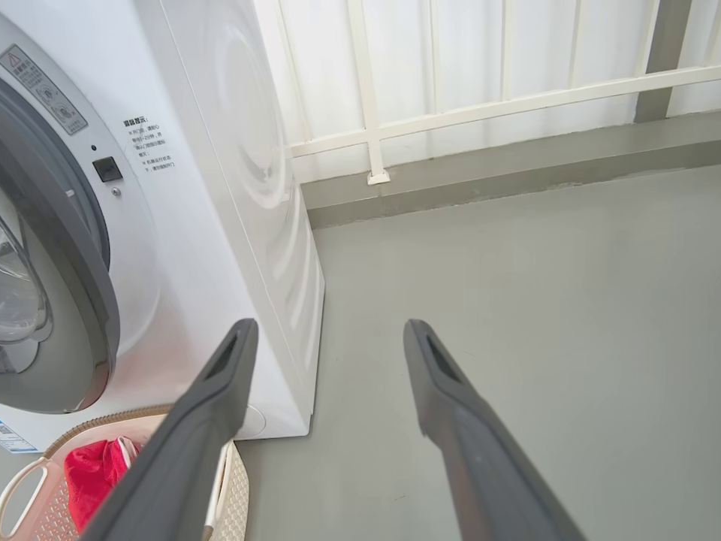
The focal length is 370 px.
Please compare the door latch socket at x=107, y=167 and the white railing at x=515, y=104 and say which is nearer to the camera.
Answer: the door latch socket
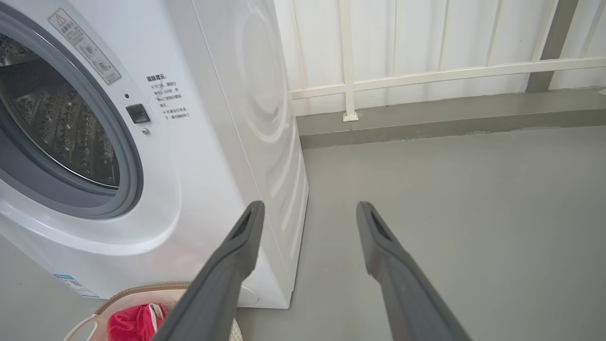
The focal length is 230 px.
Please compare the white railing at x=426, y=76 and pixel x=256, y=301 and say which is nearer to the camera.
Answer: pixel x=256, y=301
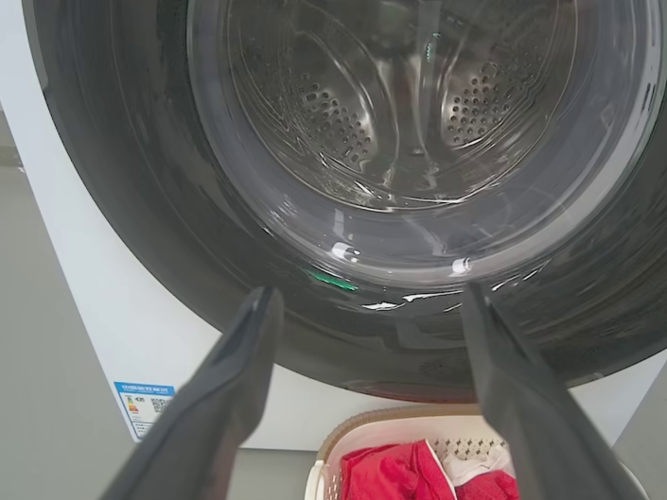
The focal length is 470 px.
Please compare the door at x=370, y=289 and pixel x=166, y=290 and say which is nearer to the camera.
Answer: the door at x=370, y=289
